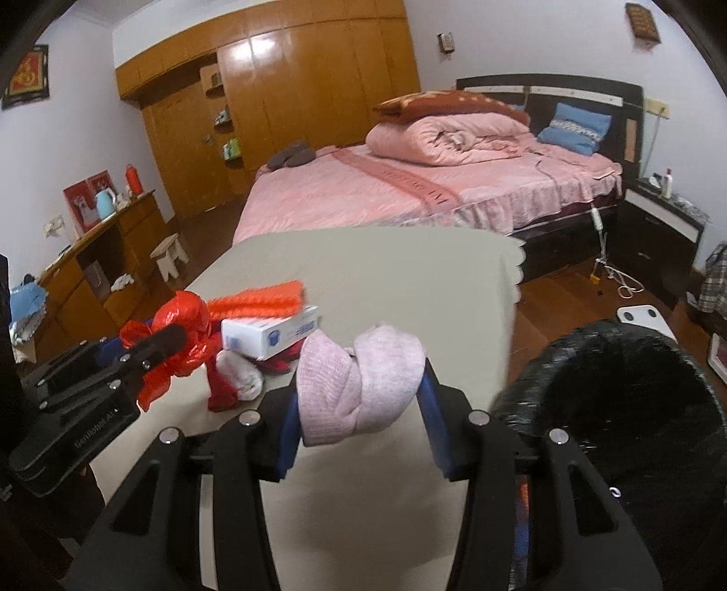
<question>What's the distance to the spot at pixel [161, 138] from the camera position? No need to be exact. Tell me briefly.</question>
<answer>I'd say 2.50 meters.</answer>
<question>Which one is closer up, the spot at pixel [205, 214] or the spot at pixel [349, 281]? Tell me briefly.</question>
<answer>The spot at pixel [349, 281] is nearer.</answer>
<question>Estimate, in the real 3D scene, the distance from the spot at pixel [538, 91] to the spot at pixel [508, 159]. No need to be exact. Tell me briefly.</question>
<answer>Around 1.01 meters.</answer>
<question>What distance is the spot at pixel [496, 423] from the camera at? No need to be exact. Tell me briefly.</question>
<answer>It's 0.07 meters away.</answer>
